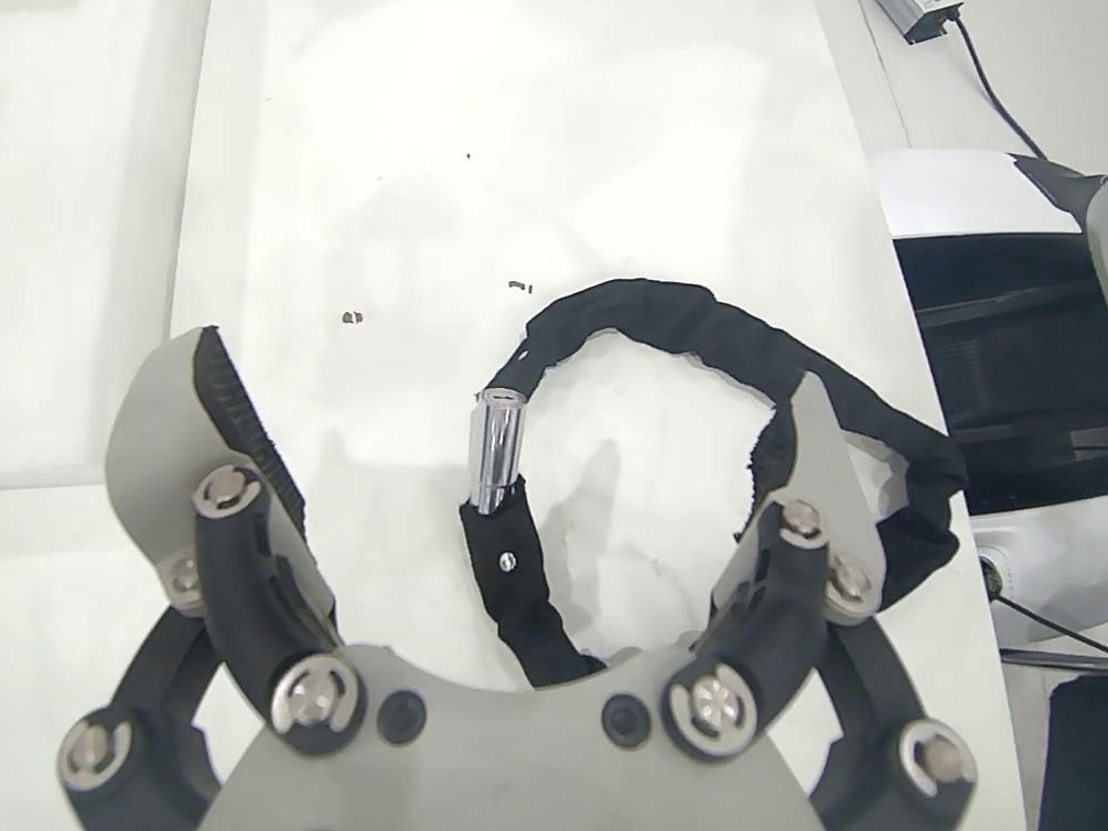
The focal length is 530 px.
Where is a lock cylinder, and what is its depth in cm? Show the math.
Position in the image: (496, 446)
Edge pixels: (485, 513), (502, 388)
Apparent span = sqrt((502 - 485)^2 + (513 - 388)^2) = 126 px
Physical span: about 4.9 cm
Distance from the camera = focal length * physical span / apparent span = 530 * 4.9 / 126 = 20.6 cm
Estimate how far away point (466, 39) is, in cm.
29.7
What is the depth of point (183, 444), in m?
0.090
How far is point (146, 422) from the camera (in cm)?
8.9
